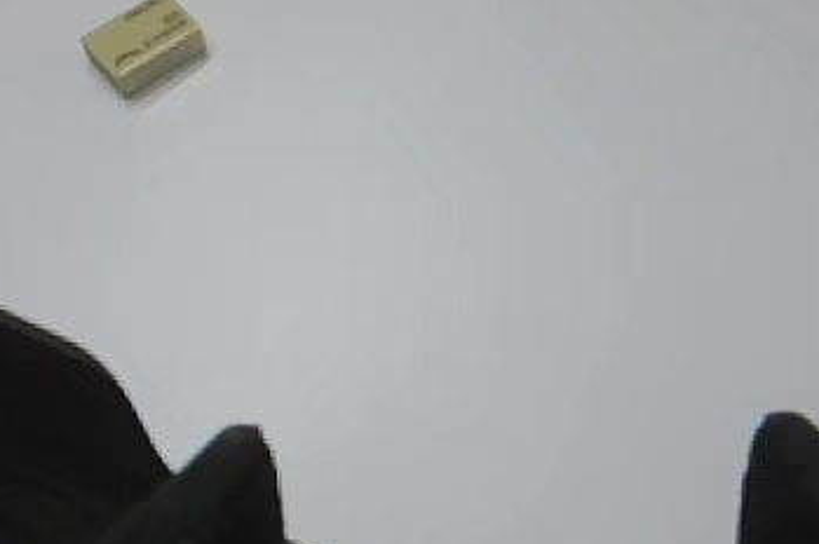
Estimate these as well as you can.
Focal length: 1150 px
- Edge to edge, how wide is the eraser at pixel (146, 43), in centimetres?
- 2.3 cm
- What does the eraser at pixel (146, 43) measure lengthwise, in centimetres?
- 3.2 cm
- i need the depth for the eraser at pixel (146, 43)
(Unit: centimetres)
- 36.6 cm
